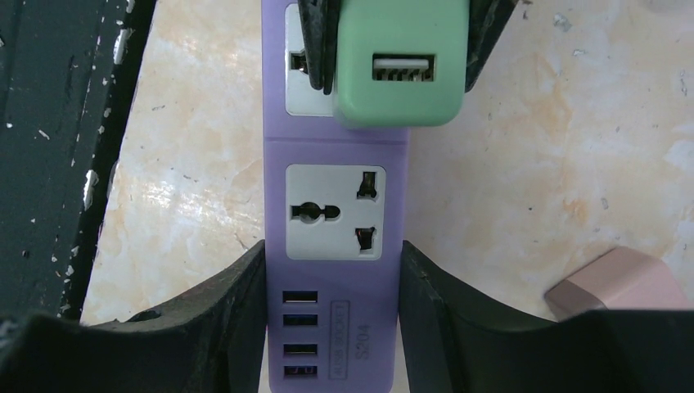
**Turn the image a quarter turn counterclockwise. Which of the purple power strip at [334, 328] or the green plug at [398, 65] would then be further right?**
The purple power strip

**Judging sizes from this photo as if everything were the same distance away, would you underestimate or overestimate the size of the purple power strip at [334, 328] relative to the green plug at [398, 65]?**
Underestimate

